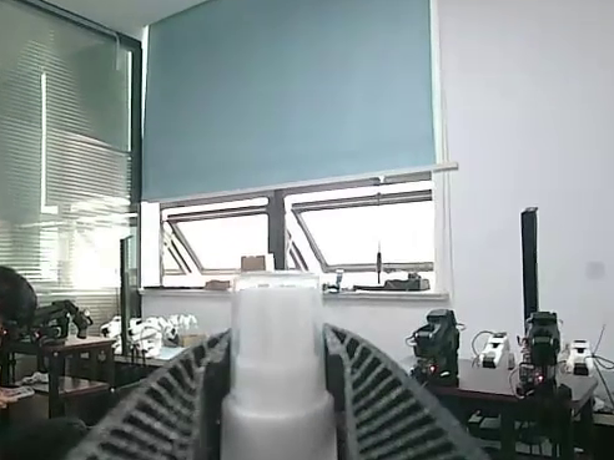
[request] camera to the point at (x=567, y=210) longer than camera to the point at (x=427, y=216)? Write 1 for yes and 0 for no.
[reply] 0
[request] Looking at this photo, what's the depth of the point at (x=428, y=173), in meters? Tell me briefly.
[reply] I'd say 2.2 m.
[request] Tell me the distance from the viewpoint to the point at (x=448, y=84). (Unit: meters) Tell me briefly.
[reply] It's about 2.2 m away.
[request] camera to the point at (x=512, y=205) distance pls
(Unit: meters) Tell me briefly.
[reply] The camera is 2.0 m from the point at (x=512, y=205).
[request] Work out which of the point at (x=73, y=19) and the point at (x=351, y=141) is closer to the camera. Tell me briefly.
[reply] The point at (x=351, y=141) is nearer.
